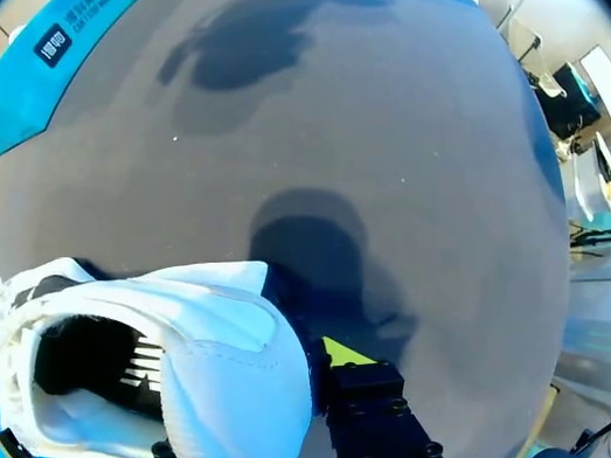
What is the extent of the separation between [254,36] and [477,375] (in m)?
0.35

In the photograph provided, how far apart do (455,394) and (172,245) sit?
0.752 ft

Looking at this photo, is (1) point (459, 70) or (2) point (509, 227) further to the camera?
(1) point (459, 70)

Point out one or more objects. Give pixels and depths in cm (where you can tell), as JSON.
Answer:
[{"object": "dark counter", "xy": [395, 136], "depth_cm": 16.0}, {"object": "white shoe", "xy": [220, 358]}]

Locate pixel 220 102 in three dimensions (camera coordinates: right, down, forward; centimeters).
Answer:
(-6.3, -9.7, 16.2)

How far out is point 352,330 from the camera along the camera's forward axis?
0.450 feet

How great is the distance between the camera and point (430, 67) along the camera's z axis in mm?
178

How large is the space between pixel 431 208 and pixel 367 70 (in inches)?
4.89

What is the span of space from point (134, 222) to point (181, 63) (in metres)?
0.15

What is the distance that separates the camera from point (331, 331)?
137 mm

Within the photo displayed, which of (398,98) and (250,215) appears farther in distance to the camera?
(398,98)

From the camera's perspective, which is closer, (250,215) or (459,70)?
(250,215)

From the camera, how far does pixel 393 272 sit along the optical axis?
0.14 meters

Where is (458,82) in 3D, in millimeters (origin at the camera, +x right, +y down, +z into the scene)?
(150, -147, 177)

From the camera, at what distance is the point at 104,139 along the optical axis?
0.16m

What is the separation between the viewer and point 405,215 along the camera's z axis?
0.15m

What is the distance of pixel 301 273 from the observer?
0.466 ft

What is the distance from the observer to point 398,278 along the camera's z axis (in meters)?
0.14
